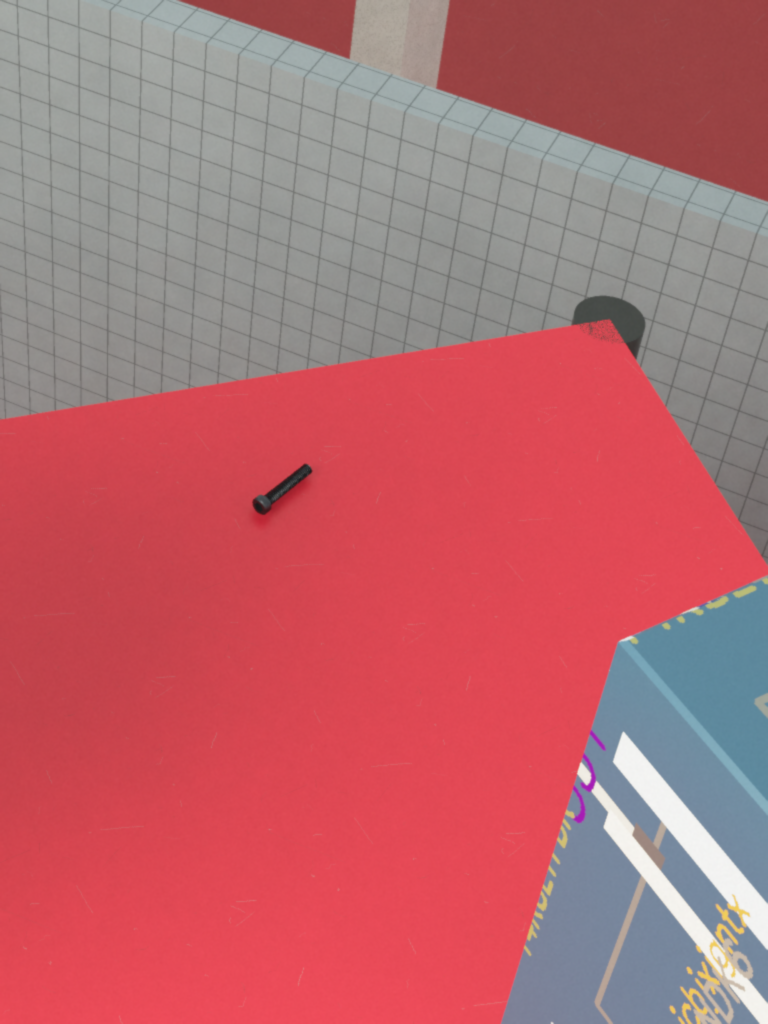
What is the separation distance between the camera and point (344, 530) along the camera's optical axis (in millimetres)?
462

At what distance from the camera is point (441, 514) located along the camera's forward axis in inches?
18.47

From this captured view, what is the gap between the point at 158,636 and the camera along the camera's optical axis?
0.434m

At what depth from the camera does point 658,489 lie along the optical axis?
0.483 m

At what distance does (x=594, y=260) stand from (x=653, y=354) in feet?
0.148

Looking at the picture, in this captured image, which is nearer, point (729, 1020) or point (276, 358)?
point (729, 1020)

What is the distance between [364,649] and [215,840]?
6.1cm

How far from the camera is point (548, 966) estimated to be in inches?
12.00

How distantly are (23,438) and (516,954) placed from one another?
17.7cm

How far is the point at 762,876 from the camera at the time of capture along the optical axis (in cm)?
24.4

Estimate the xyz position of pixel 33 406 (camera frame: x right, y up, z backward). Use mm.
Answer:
(-165, 50, -913)

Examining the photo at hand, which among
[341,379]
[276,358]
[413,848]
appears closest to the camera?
[413,848]

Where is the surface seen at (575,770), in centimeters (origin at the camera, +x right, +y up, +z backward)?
(4.1, -5.6, -42.1)

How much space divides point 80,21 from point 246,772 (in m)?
0.428

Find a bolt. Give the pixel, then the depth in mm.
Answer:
[280,490], 464 mm

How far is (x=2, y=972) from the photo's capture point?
373 mm

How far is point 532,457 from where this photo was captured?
0.486m

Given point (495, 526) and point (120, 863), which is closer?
point (120, 863)
